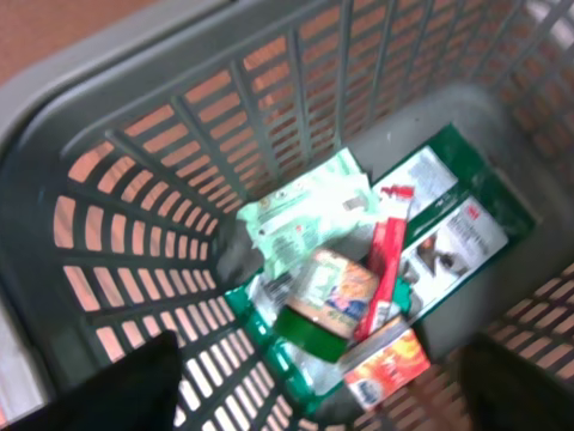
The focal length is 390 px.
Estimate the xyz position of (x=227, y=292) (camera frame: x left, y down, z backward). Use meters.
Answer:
(0.056, 0.075, -0.383)

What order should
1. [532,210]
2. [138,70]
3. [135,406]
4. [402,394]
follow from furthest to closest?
[532,210], [402,394], [138,70], [135,406]

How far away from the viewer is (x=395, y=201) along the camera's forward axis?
15.29 inches

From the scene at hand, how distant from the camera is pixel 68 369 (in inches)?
6.28

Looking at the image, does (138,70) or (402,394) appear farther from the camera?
(402,394)

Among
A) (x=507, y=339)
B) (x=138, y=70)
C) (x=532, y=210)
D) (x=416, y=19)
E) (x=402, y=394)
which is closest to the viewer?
(x=138, y=70)

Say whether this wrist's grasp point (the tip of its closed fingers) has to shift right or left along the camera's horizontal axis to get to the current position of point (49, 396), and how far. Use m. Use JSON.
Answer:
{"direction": "left", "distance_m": 0.091}

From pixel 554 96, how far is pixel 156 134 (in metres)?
0.348

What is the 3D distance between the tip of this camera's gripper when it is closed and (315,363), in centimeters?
29.5

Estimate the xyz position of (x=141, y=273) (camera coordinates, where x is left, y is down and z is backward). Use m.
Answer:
(0.093, 0.038, -0.259)

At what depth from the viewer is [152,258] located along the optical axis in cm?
27.9

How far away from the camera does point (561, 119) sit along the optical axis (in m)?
0.345

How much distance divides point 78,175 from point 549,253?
416 millimetres

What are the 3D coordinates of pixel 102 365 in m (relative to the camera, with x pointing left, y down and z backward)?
(0.081, 0.066, -0.178)

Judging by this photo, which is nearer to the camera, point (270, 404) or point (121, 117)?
point (121, 117)

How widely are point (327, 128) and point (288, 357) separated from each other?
21.8cm

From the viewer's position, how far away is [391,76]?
320mm

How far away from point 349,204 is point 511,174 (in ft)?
0.596

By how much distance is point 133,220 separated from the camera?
25.7 cm

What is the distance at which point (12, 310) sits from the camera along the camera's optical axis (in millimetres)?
152

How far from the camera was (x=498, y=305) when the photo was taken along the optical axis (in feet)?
1.219

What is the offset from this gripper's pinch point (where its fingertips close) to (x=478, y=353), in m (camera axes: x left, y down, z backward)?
(-0.036, -0.003, 0.012)

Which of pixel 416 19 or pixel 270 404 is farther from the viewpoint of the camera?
pixel 270 404

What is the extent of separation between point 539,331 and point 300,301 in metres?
0.197

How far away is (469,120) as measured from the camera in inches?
16.23

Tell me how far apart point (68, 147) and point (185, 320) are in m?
0.145

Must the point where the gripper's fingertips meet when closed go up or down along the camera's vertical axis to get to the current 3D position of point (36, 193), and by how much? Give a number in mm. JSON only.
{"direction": "up", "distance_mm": 43}
